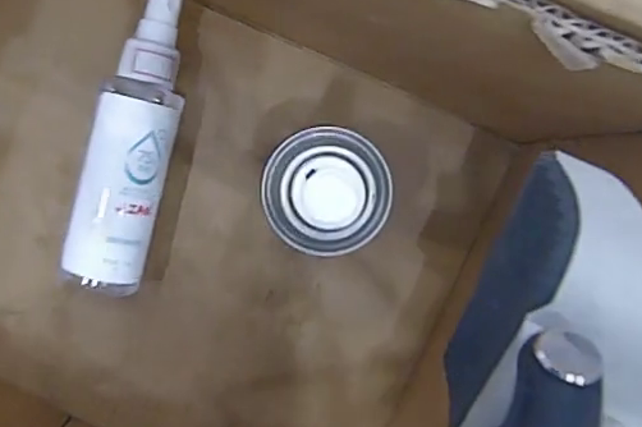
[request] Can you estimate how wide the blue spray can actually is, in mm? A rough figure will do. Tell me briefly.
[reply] Probably around 60 millimetres.
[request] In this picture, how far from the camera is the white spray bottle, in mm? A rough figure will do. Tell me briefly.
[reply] 277 millimetres.
